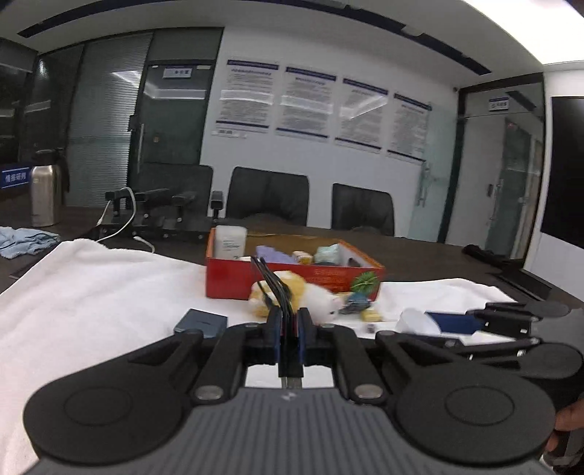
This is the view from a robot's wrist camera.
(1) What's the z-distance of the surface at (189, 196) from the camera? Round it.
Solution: About 0.70m.
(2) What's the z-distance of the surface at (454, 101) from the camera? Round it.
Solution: About 2.84m.
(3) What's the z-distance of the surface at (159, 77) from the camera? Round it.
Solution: About 2.47m.
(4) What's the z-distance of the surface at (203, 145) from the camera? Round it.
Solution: About 2.77m.
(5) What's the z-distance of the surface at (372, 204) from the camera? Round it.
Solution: About 1.81m.
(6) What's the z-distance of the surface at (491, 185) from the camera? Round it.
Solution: About 3.23m.
